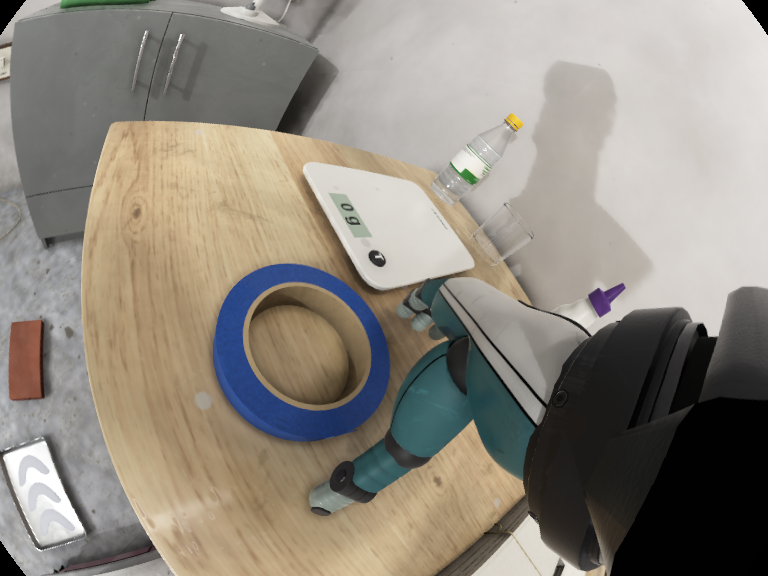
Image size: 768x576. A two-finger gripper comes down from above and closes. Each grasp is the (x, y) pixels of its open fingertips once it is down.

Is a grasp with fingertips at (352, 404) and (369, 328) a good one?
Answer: No

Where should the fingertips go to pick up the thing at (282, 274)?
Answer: [[232, 278], [274, 325]]

